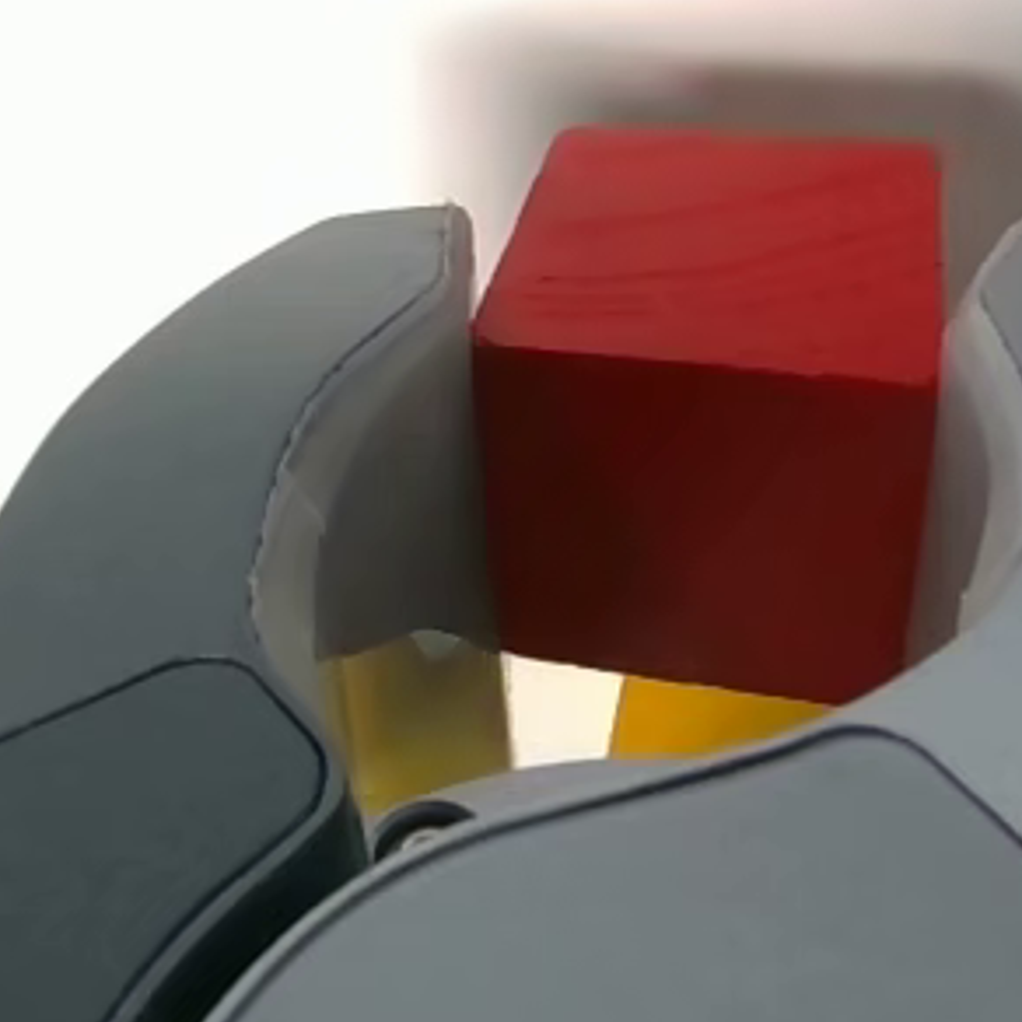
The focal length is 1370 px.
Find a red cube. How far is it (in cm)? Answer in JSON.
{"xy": [719, 397], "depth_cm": 11.3}
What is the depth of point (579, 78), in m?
0.181
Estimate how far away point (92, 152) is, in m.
0.208
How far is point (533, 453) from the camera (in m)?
0.120
